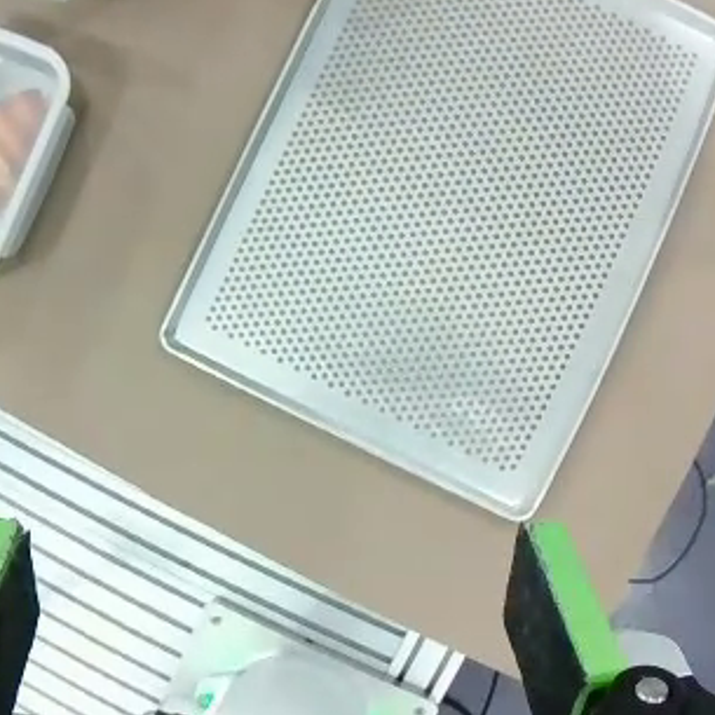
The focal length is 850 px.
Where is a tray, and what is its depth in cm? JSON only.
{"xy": [458, 186], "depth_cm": 60.8}
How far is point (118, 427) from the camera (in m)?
0.650
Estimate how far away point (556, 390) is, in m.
0.589
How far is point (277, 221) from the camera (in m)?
0.630
